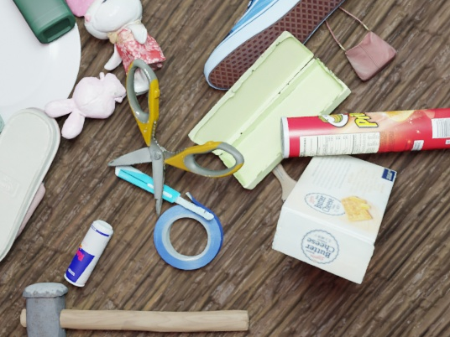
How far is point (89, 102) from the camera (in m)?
1.048
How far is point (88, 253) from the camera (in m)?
1.076
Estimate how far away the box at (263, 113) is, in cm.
100.1
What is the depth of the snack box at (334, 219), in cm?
90.7
